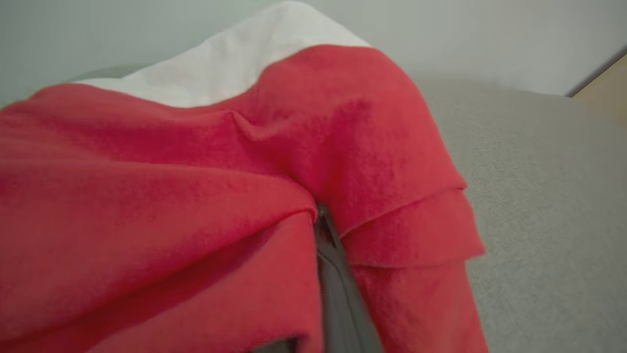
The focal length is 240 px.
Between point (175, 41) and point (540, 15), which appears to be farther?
point (540, 15)

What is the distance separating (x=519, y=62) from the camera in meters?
0.465

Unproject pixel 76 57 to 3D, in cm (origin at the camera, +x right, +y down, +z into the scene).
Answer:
(-26.6, -15.8, 25.5)

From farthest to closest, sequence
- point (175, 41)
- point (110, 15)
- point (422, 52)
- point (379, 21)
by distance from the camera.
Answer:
point (422, 52), point (379, 21), point (175, 41), point (110, 15)

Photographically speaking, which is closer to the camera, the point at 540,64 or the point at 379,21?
the point at 379,21

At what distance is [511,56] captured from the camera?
1.451 feet

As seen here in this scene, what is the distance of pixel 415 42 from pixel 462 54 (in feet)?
0.378

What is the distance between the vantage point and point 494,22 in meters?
0.370

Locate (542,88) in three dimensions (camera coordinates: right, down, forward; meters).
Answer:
(0.575, -0.269, 0.563)

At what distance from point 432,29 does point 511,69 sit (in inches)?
10.32

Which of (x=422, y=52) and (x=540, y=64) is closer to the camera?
(x=422, y=52)

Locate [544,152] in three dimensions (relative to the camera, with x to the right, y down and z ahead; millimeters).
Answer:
(202, -38, 198)

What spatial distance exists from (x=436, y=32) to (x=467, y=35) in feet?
0.216

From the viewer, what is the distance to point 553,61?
48.7 cm

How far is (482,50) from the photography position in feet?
1.364

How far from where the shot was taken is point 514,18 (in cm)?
37.2

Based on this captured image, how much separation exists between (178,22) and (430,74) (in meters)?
0.406

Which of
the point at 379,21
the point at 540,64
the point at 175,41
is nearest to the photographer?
the point at 175,41

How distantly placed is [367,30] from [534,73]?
460mm

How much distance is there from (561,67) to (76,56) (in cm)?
89.6

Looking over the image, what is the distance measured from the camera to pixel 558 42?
44.3cm

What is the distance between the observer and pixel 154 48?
0.905 feet

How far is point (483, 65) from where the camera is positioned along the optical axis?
1.465 ft
